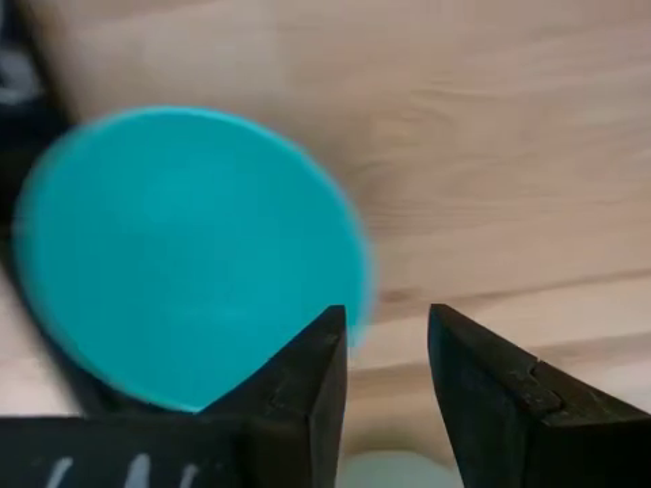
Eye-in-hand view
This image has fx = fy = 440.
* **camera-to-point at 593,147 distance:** 22.7 cm
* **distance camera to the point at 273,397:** 6.1 cm
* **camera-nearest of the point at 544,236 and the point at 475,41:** the point at 475,41
